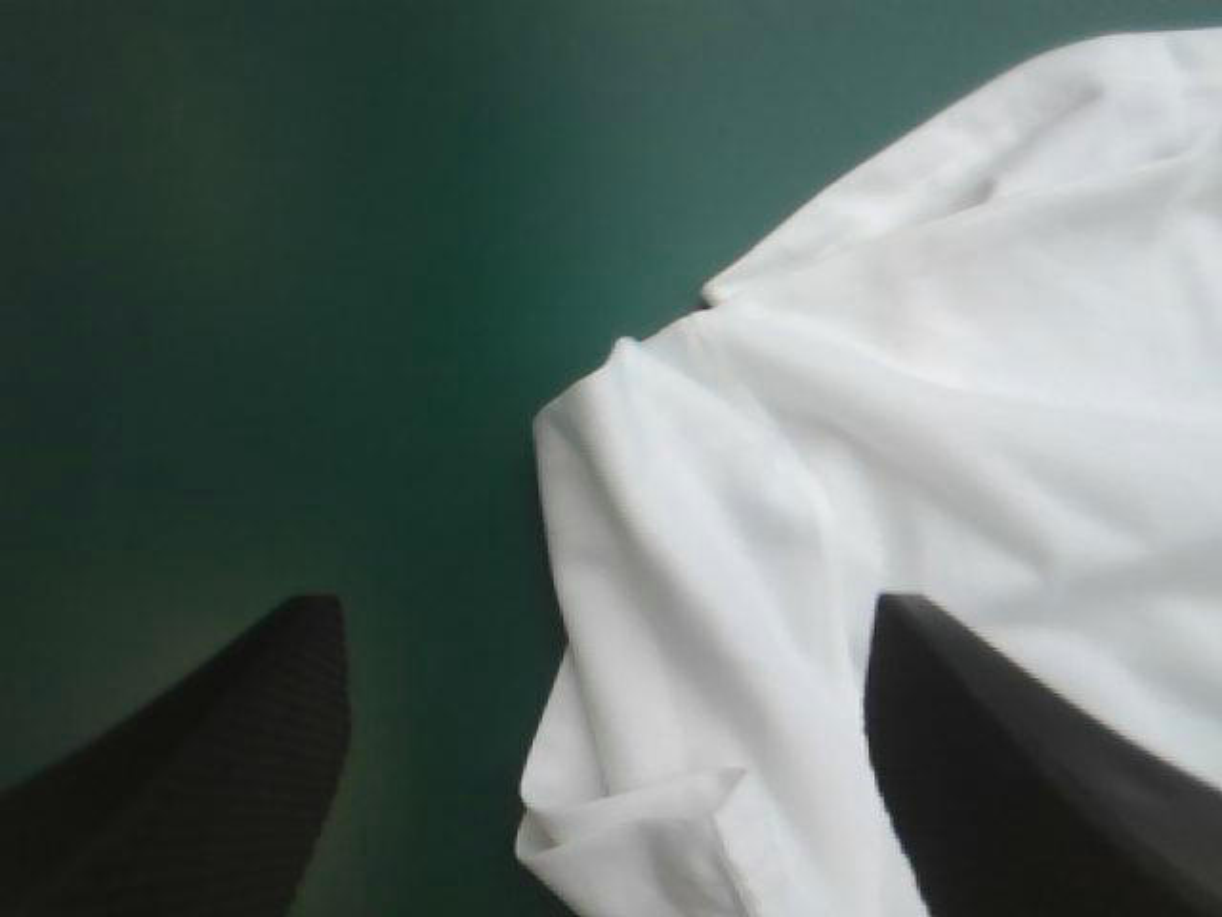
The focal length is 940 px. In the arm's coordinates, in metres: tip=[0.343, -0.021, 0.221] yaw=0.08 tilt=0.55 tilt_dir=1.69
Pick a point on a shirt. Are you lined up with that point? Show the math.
Shirt: at (955, 383)
Spot straight below the gripper: (625, 620)
Gap right in the image ~ 0.096 m
Gap up in the image ~ 0.064 m
Image right, in the arm's axes = (cos(yaw), sin(yaw)) = (cos(0.08), sin(0.08)) = (0.997, 0.080)
Image up, in the arm's axes = (-sin(yaw), cos(yaw)) = (-0.080, 0.997)
Move = gap right * image right + gap up * image up = 0.096 * (0.997, 0.080) + 0.064 * (-0.080, 0.997) = (0.091, 0.071) m
Target = tip + move = (0.343, -0.021) + (0.091, 0.071) = (0.434, 0.050) m
Length of the move = sqrt(0.091**2 + 0.071**2) = 0.115 m
Lined up (within 0.02 m)? 0.115 >= 0.02, so no
